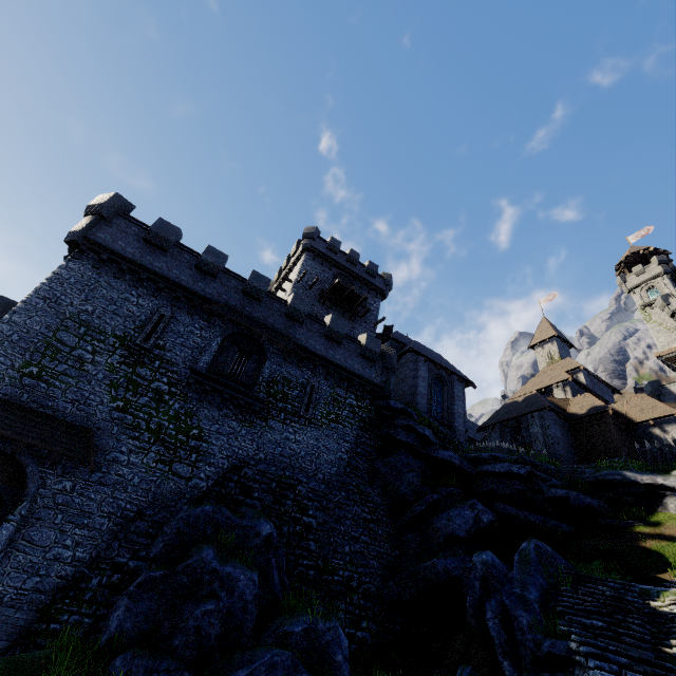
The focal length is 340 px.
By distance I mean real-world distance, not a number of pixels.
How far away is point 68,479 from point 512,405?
33265mm

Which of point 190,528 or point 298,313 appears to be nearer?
point 190,528

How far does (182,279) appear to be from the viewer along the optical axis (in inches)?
760

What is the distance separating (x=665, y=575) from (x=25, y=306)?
30002mm

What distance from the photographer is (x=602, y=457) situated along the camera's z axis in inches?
1009

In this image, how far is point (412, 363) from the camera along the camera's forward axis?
2672 centimetres

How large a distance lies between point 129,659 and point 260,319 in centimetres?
1530

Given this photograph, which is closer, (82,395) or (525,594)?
(525,594)

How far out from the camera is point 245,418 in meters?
17.9

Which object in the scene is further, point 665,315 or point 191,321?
point 665,315

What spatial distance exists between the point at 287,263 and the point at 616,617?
36.2 meters

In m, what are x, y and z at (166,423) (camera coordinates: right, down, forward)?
(-8.05, 3.99, 15.86)

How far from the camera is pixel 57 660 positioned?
8.55 meters

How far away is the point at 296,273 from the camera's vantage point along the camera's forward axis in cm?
3328

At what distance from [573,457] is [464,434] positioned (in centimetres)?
947

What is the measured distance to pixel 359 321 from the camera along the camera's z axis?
34.2 m

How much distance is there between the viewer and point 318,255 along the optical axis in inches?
1391

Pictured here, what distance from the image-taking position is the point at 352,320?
33625 millimetres

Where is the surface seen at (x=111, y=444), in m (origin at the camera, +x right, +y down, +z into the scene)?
(-9.66, 4.52, 14.41)

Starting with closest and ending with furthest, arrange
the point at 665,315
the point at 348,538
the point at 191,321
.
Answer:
the point at 348,538, the point at 191,321, the point at 665,315

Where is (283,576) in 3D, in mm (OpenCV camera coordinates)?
(-2251, 9855, 13984)

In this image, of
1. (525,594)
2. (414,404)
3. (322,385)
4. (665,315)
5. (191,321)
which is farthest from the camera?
(665,315)

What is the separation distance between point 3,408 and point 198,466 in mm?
7632
